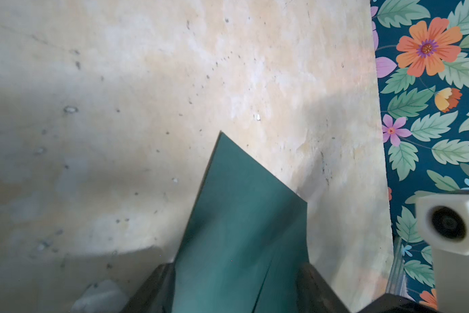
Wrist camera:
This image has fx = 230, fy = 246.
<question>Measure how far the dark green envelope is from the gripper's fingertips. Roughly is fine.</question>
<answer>It's 3 centimeters.</answer>
